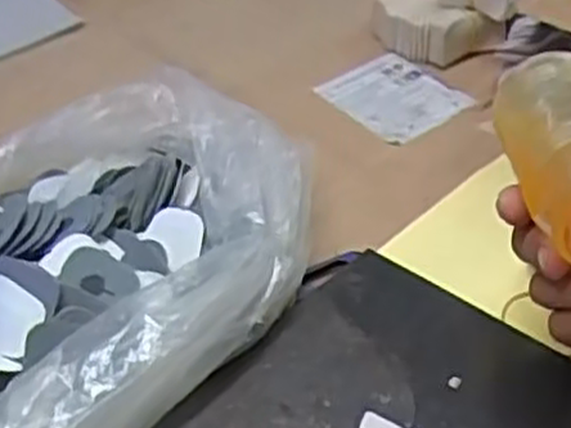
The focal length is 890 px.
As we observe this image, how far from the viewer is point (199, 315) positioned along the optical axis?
38.2 centimetres

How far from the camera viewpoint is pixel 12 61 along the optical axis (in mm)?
691

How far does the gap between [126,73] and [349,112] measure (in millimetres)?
166

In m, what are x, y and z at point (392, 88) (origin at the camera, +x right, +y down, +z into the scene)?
(0.074, -0.085, 0.608)

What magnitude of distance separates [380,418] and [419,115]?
262 millimetres

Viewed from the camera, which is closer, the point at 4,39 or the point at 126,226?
the point at 126,226

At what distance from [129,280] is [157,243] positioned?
0.028 m

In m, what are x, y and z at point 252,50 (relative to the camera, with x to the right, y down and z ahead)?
(-0.022, -0.117, 0.660)

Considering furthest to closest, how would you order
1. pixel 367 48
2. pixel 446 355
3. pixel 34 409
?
1. pixel 367 48
2. pixel 446 355
3. pixel 34 409

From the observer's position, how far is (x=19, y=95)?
0.650 meters

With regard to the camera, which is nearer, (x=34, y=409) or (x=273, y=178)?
(x=34, y=409)

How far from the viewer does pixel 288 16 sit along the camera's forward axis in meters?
0.704

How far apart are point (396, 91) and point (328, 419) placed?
0.947 feet

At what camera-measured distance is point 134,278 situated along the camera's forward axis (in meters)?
0.428

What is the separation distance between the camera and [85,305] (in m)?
0.418

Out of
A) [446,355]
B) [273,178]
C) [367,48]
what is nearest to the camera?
[446,355]

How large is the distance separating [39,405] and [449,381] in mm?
171

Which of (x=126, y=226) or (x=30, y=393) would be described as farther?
(x=126, y=226)

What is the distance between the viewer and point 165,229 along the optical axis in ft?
1.488

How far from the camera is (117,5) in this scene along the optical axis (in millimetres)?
726

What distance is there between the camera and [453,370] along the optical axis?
0.391 m

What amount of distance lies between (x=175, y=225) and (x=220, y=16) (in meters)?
0.288

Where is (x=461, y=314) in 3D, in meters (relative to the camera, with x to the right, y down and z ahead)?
(0.084, 0.048, 0.418)
